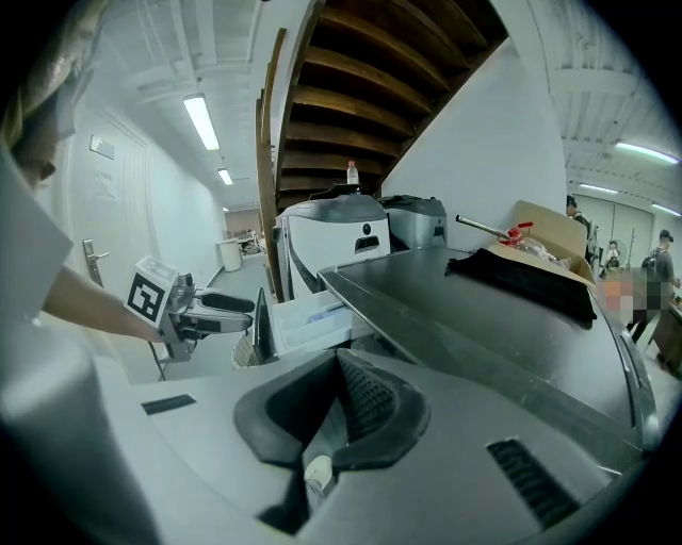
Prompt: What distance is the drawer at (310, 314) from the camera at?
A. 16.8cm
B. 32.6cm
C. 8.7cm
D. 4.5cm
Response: B.

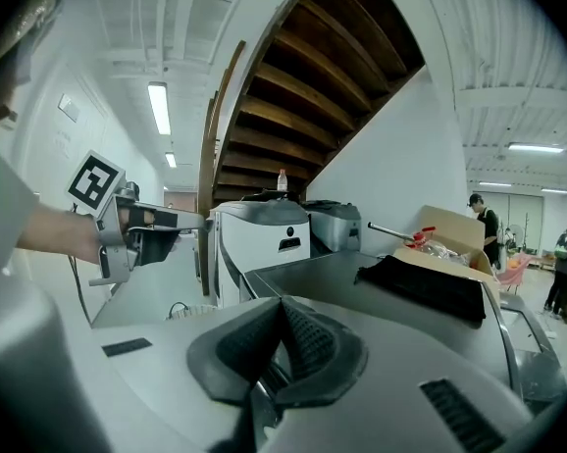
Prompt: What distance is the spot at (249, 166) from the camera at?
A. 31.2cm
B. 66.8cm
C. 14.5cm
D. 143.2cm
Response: D.

